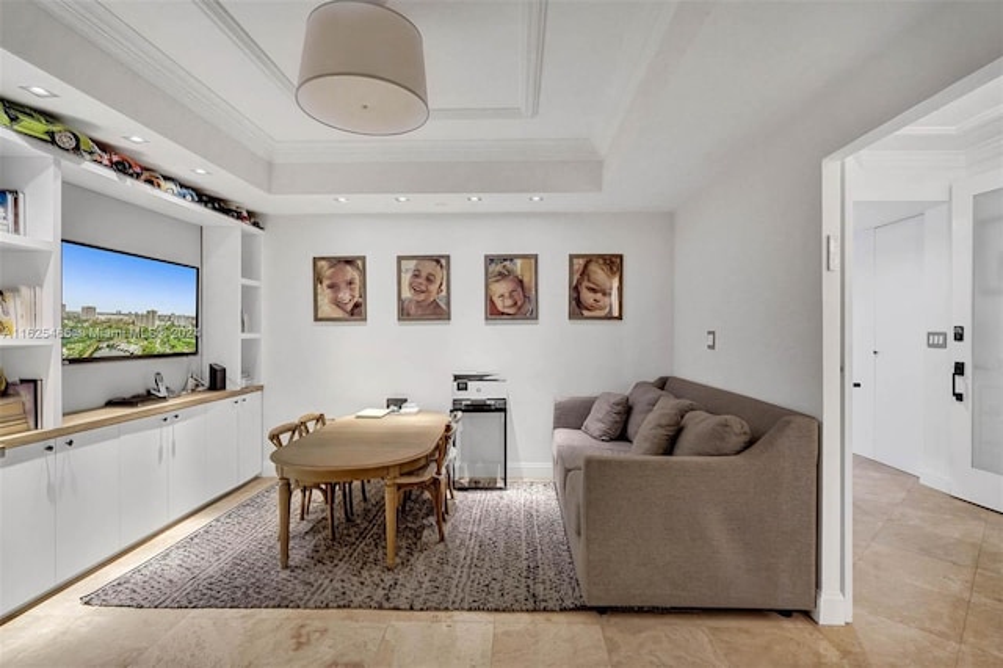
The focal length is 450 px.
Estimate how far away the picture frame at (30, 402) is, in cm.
229.5
